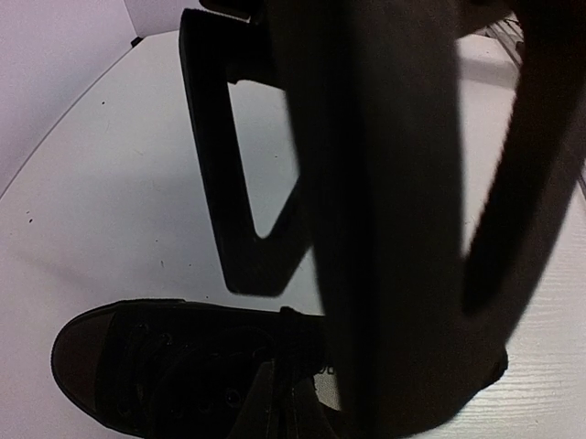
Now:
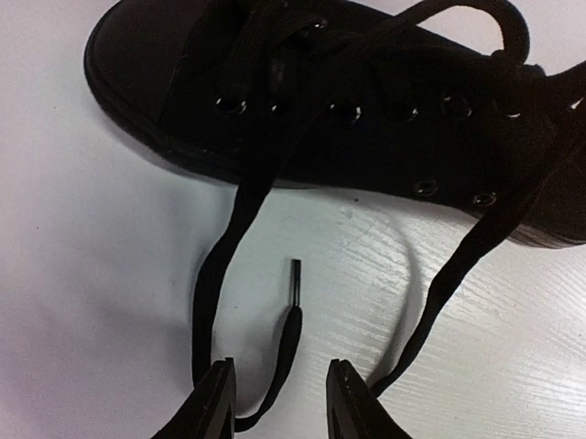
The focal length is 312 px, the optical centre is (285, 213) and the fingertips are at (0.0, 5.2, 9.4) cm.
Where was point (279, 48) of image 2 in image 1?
[141, 372]
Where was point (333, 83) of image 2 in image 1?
[160, 403]
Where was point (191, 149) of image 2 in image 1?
[116, 427]
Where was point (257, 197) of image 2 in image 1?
out of view
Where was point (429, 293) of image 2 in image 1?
out of view
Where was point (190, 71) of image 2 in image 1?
[102, 389]
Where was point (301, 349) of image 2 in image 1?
out of view
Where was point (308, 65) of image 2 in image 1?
[153, 386]
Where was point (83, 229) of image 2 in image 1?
out of view
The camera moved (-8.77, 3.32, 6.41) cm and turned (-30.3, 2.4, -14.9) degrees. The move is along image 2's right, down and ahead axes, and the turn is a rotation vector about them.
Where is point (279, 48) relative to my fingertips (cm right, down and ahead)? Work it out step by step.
Same point in image 1: (141, 372)
Lens distortion: too large to triangulate
Estimated depth ≈ 8.4 cm
Right of the camera ≈ -0.2 cm
Down from the camera ≈ -5.0 cm
Offset = (right, down, depth) - fingertips = (-0.2, -5.0, 8.4) - (0.0, 5.2, 9.4) = (-0.2, -10.2, -1.0) cm
Would the fingertips close on that exact spot? no
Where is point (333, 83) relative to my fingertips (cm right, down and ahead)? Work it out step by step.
Same point in image 1: (160, 403)
Lens distortion: too large to triangulate
Estimated depth ≈ 8.3 cm
Right of the camera ≈ 1.4 cm
Down from the camera ≈ -3.7 cm
Offset = (right, down, depth) - fingertips = (1.4, -3.7, 8.3) - (0.0, 5.2, 9.4) = (1.4, -8.9, -1.1) cm
Would the fingertips close on that exact spot? no
